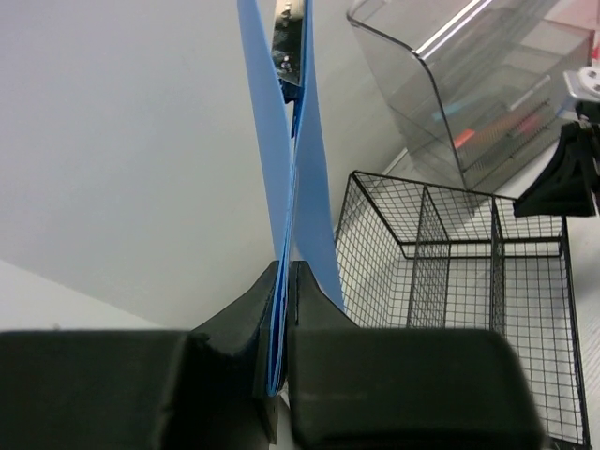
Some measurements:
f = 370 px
Prompt: Which object, the spot at x=373, y=319 or the spot at x=33, y=158, has more distance to the camera?
(A) the spot at x=33, y=158 (B) the spot at x=373, y=319
Response: (B) the spot at x=373, y=319

Prompt: camera to the spot at x=560, y=311 distance pls
(A) 47.6 centimetres (B) 141.4 centimetres (C) 243.8 centimetres (D) 82.0 centimetres
Response: (A) 47.6 centimetres

Prompt: I'd like the distance from the camera to the spot at x=91, y=290.
(A) 104.3 centimetres (B) 56.8 centimetres
Response: (B) 56.8 centimetres

Prompt: For this photo, is the spot at x=242, y=193 or the spot at x=553, y=59 closer to the camera?
(A) the spot at x=553, y=59 (B) the spot at x=242, y=193
Response: (A) the spot at x=553, y=59

Prompt: The spot at x=224, y=147 is how far from the camera?
(A) 115.5 centimetres (B) 57.8 centimetres
Response: (B) 57.8 centimetres

